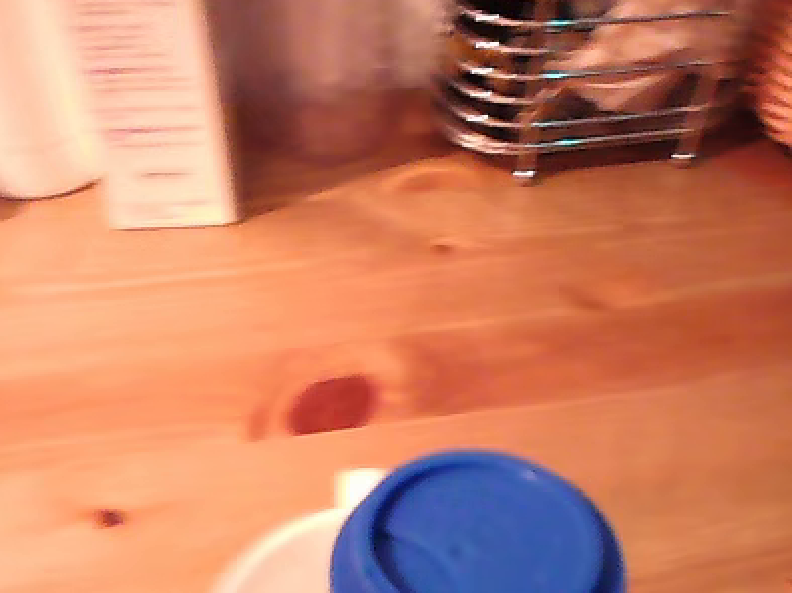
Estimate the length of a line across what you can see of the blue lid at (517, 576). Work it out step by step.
Real size ≈ 3.4 cm
Endpoints: (332, 576), (622, 576)
Size in the image = 622 − 332 = 290 px
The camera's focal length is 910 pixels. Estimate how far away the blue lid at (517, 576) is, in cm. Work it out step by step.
Depth = focal length × real size / size in the image = 910 × 3.4 / 290 = 10.7 cm
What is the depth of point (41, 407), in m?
0.348
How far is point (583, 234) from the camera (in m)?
0.427
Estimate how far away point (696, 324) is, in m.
0.394
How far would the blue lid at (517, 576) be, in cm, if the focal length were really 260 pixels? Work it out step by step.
Depth = focal length × real size / size in the image = 260 × 3.4 / 290 = 3.0 cm
